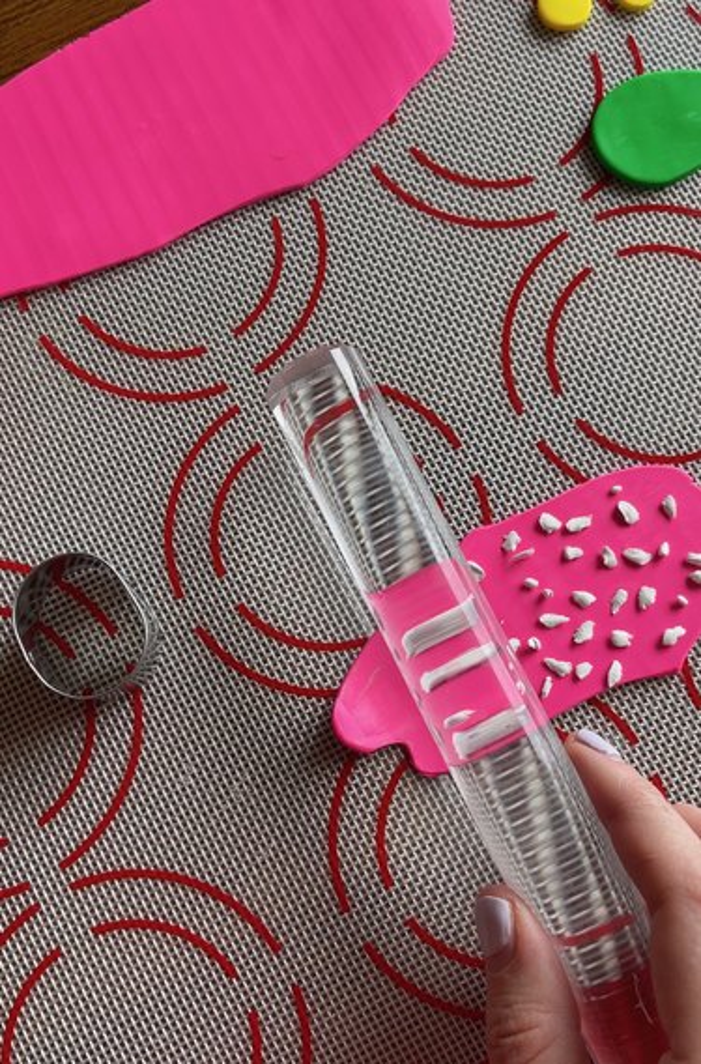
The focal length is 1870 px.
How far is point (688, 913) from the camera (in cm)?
38.2
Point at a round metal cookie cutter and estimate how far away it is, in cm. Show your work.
Pixel: (83, 627)
Endpoints: (32, 569), (133, 687)
Size in pixels = √((133 − 32)² + (687 − 569)²) = 155 px
Physical size ≈ 3.6 cm
Distance from the camera = focal length × physical size / size in pixels = 1870 × 3.6 / 155 = 43.4 cm
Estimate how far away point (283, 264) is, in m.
0.45
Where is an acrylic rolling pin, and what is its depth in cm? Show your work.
Pixel: (443, 694)
Endpoints: (303, 358), (657, 1059)
Size in pixels = √((657 − 303)² + (1059 − 358)²) = 785 px
Physical size ≈ 17.2 cm
Distance from the camera = focal length × physical size / size in pixels = 1870 × 17.2 / 785 = 41.0 cm
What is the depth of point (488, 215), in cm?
45.3
